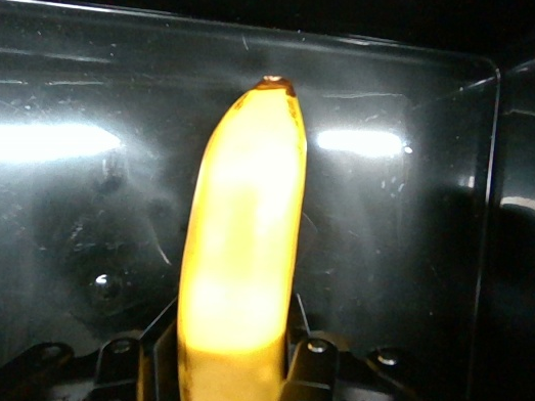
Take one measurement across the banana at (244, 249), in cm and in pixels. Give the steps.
Actual size: about 3.6 cm
Edges: (185, 243), (295, 255)
Size in pixels = sqrt((295 - 185)^2 + (255 - 243)^2) = 111 px
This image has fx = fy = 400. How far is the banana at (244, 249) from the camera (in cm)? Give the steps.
Depth = focal length * actual size / size in pixels = 400 * 3.6 / 111 = 13.0 cm
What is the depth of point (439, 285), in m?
0.162
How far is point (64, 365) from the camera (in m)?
0.106
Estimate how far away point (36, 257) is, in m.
0.155
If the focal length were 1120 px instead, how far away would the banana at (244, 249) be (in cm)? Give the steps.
Depth = focal length * actual size / size in pixels = 1120 * 3.6 / 111 = 36.3 cm
